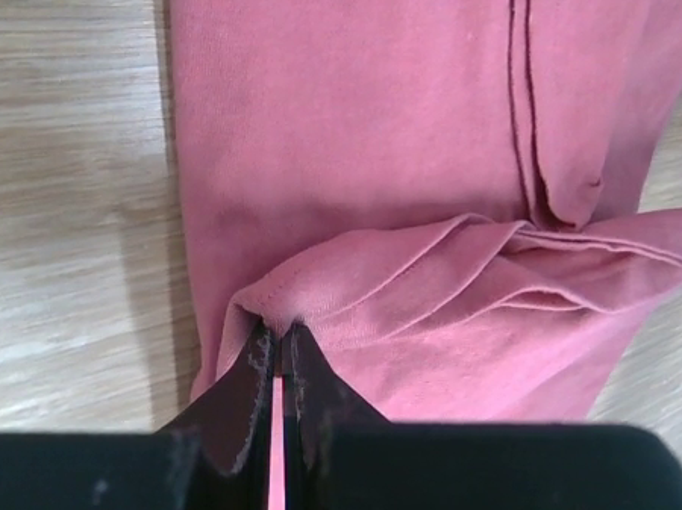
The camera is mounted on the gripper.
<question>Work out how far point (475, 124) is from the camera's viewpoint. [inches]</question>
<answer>8.2</answer>
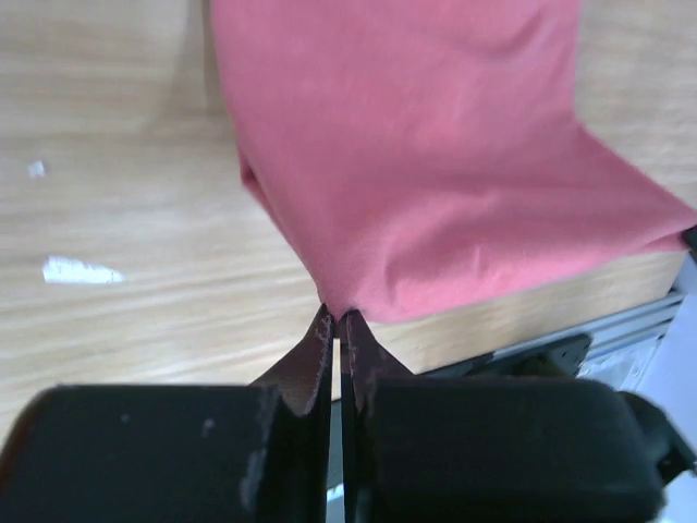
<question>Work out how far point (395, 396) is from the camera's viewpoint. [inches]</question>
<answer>1.3</answer>
